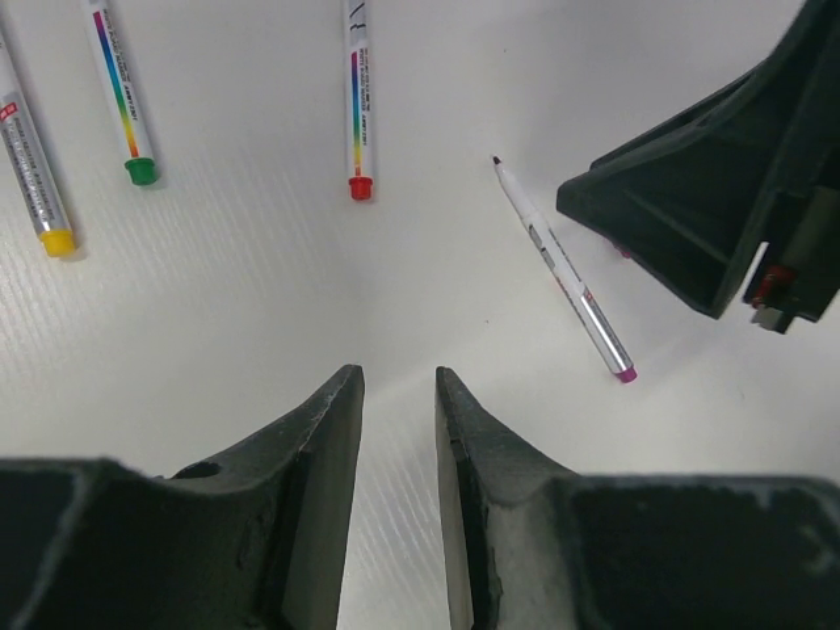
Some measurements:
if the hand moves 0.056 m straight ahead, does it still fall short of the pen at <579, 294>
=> Yes
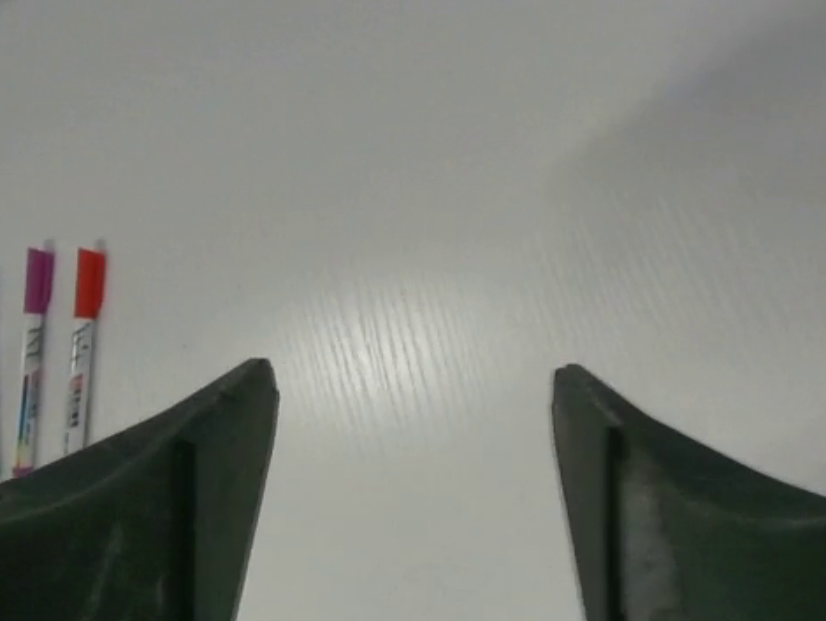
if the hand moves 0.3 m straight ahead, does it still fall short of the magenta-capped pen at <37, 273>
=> No
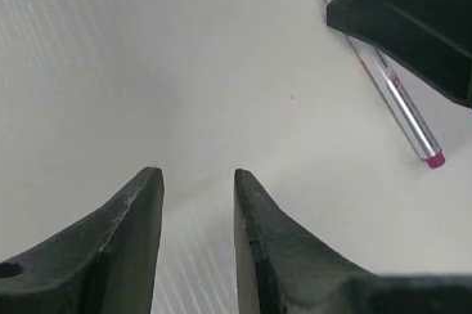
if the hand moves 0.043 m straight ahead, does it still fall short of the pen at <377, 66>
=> Yes
